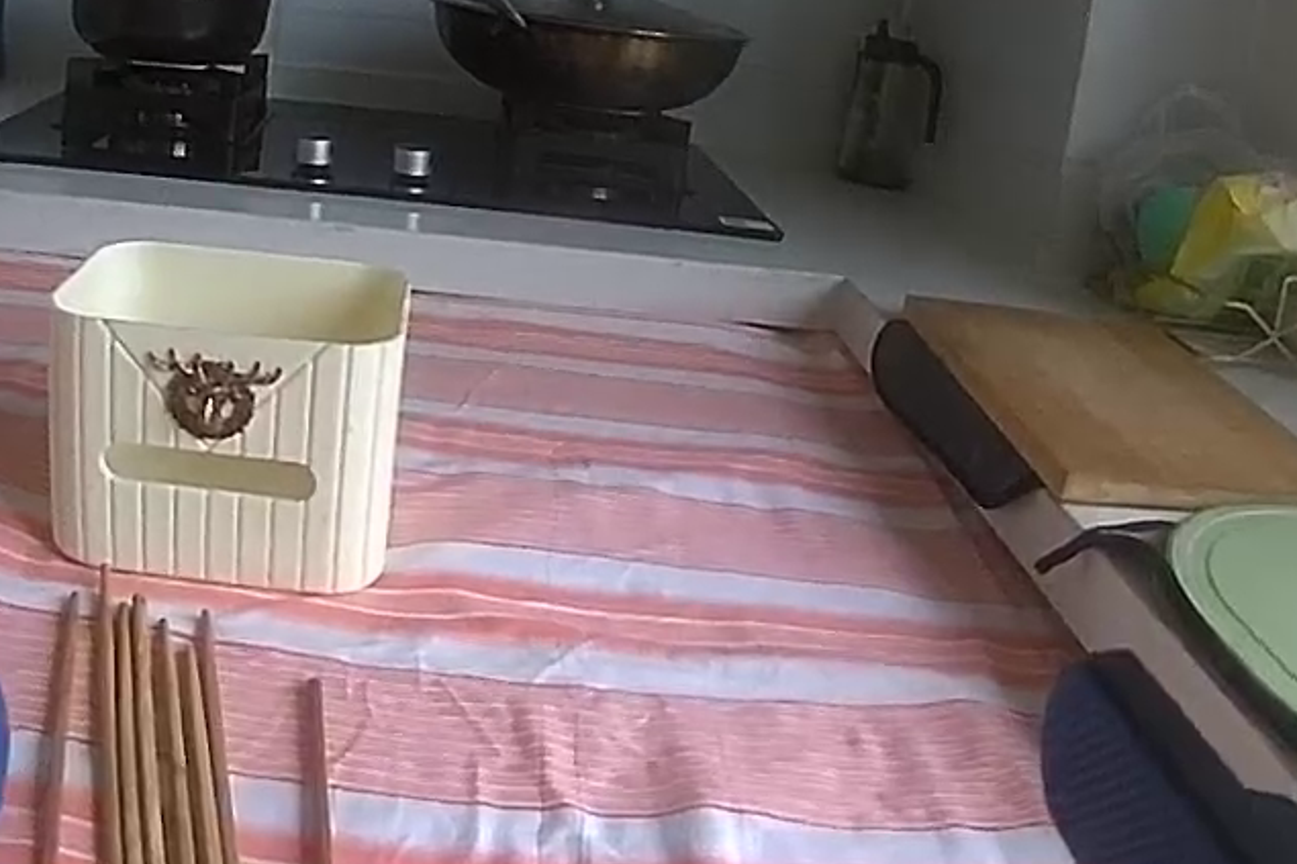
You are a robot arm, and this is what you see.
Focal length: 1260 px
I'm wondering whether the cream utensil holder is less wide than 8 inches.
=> Yes.
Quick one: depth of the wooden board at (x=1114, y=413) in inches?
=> 27.6 inches.
